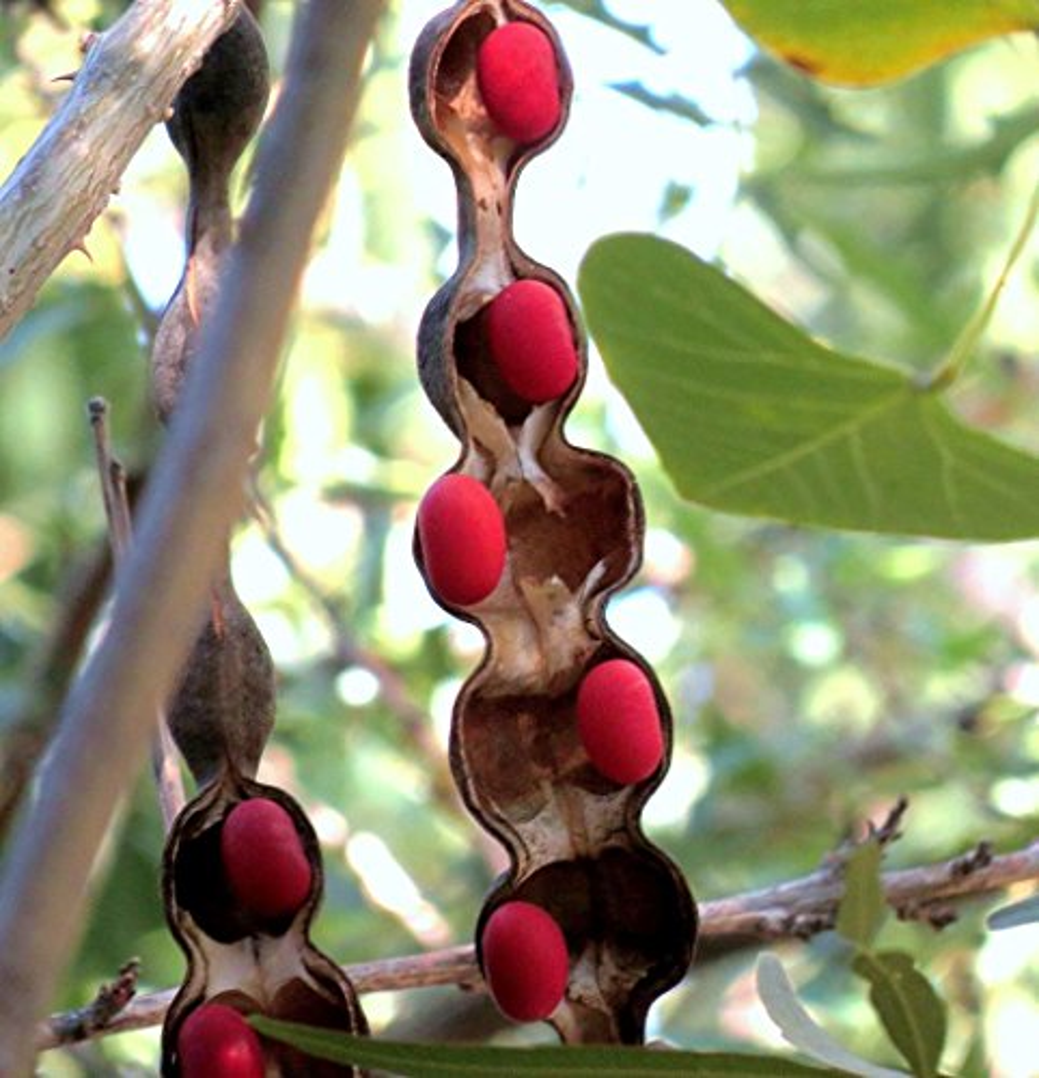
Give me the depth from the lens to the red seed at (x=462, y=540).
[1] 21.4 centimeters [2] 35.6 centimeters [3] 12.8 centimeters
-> [2] 35.6 centimeters
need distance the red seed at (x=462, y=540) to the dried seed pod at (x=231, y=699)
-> 2.7 centimeters
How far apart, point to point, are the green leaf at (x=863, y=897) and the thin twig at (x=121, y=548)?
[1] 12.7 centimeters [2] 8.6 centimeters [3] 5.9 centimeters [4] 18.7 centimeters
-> [2] 8.6 centimeters
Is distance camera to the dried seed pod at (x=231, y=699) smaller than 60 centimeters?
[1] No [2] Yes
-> [2] Yes
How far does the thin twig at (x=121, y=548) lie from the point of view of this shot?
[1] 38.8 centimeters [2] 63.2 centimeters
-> [1] 38.8 centimeters
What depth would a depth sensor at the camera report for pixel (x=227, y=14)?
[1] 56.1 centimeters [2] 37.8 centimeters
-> [2] 37.8 centimeters
